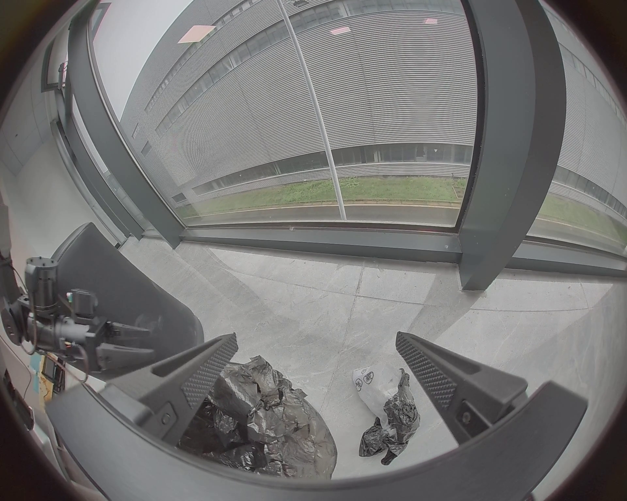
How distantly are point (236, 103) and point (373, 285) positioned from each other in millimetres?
596

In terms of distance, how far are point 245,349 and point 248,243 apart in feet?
1.350

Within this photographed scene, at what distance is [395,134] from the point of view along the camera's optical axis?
11.56 inches

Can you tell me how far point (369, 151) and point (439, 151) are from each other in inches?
6.17

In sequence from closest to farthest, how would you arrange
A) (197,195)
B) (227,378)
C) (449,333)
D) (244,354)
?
(227,378) → (449,333) → (244,354) → (197,195)

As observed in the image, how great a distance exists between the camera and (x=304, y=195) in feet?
1.667

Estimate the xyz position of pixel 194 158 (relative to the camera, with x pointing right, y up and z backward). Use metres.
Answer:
(-0.454, 0.356, -0.515)

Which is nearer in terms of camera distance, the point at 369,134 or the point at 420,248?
the point at 369,134

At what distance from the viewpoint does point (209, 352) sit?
0.214 feet

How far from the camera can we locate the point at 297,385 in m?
0.304

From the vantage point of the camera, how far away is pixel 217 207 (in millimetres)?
702

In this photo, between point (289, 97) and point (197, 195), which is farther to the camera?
point (197, 195)

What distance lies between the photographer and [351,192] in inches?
17.46

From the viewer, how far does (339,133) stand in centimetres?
33.6

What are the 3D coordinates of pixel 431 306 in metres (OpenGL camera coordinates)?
(0.270, -0.126, -0.330)

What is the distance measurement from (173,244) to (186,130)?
80.5cm

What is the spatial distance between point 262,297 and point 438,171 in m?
0.573

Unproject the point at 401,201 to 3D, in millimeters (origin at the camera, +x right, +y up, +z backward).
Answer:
(233, 130, -406)

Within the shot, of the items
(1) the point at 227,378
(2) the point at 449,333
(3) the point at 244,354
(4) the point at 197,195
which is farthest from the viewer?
(4) the point at 197,195

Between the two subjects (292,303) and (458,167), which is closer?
(458,167)

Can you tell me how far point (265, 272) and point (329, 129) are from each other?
0.458m

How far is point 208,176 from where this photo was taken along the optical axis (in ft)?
1.879

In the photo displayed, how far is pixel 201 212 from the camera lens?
2.569ft
